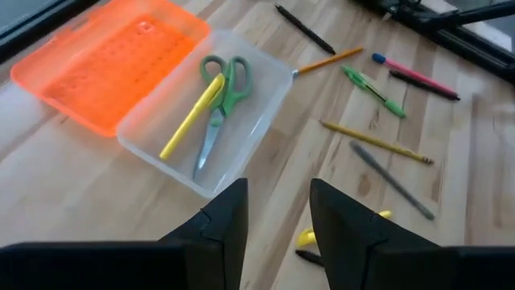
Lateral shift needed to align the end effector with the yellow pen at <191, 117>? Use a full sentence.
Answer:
In the left-right direction, the yellow pen at <191, 117> is displaced from the claw by 3.7 inches left.
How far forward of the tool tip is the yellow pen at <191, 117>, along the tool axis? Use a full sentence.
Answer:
Depth-wise, along the approach, the yellow pen at <191, 117> lies in front of the fingers by 8.6 inches.
